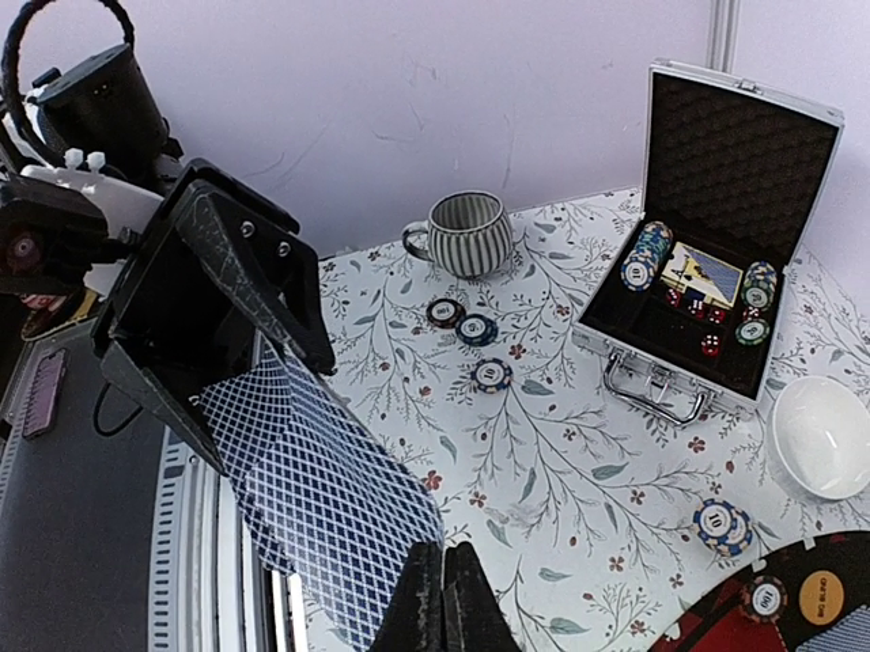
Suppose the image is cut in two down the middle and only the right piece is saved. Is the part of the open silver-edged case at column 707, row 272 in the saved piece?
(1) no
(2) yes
2
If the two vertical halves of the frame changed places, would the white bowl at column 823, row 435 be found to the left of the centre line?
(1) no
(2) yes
2
